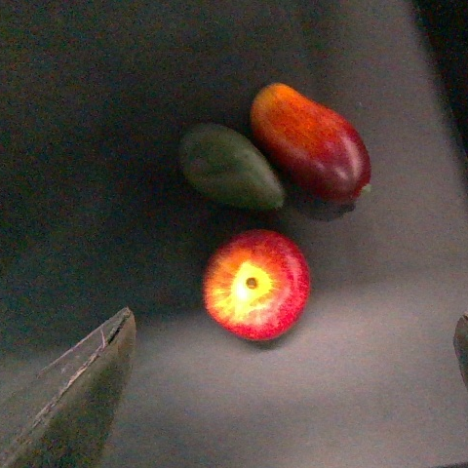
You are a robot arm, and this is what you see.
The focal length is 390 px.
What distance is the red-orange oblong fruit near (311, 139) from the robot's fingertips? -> The fingertips are 22.3 centimetres from the red-orange oblong fruit near (311, 139).
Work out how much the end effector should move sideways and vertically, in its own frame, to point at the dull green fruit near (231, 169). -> To line the gripper up with the dull green fruit near (231, 169) in its own frame, it should move 3.3 centimetres to the left and 3.5 centimetres down.
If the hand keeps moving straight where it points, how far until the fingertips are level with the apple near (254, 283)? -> 12.9 centimetres forward.
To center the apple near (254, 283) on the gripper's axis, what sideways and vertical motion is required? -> The alignment correction needed for the apple near (254, 283) in the end effector's frame is 1.3 centimetres to the left and 8.3 centimetres down.
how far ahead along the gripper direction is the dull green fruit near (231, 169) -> It's 21.2 centimetres.
